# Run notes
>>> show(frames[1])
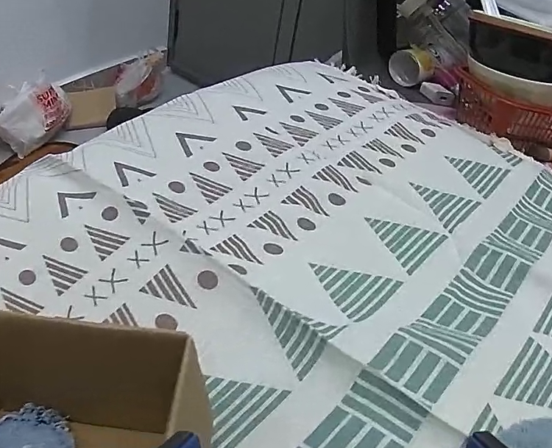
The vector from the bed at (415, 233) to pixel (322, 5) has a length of 38.6 inches.
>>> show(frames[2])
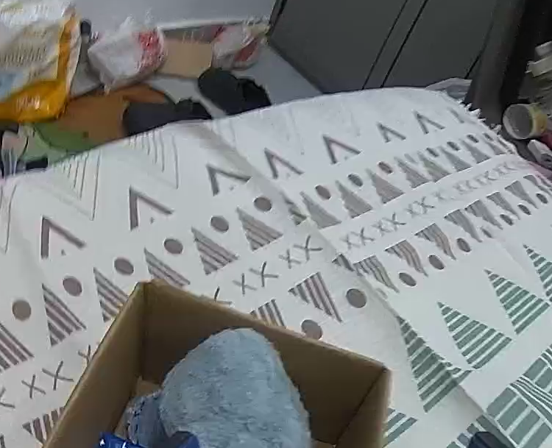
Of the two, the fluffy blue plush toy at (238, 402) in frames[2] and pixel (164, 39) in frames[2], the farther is pixel (164, 39) in frames[2].
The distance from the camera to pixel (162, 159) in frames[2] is 19.8 inches.
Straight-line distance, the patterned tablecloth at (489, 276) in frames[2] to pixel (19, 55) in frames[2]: 40.6 inches.
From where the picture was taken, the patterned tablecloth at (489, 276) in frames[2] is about 20.1 inches away.
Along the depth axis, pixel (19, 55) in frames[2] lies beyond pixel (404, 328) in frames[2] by 25.4 inches.
